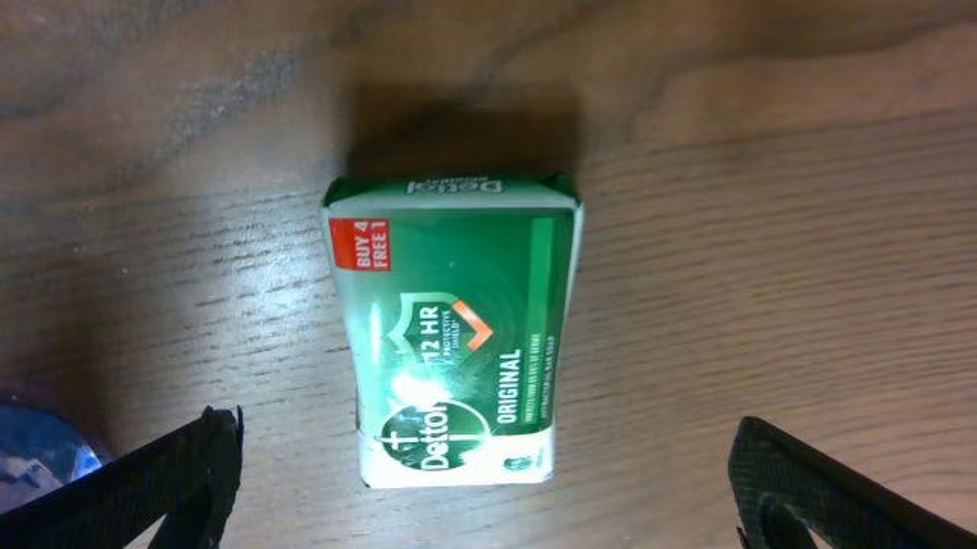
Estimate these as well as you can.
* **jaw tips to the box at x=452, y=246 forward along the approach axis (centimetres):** 2.3
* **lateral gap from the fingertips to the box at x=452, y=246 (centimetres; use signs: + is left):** 0.6
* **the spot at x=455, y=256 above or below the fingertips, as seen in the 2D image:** above
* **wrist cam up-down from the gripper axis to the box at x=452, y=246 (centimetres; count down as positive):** -3.4
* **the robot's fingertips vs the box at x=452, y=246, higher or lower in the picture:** lower
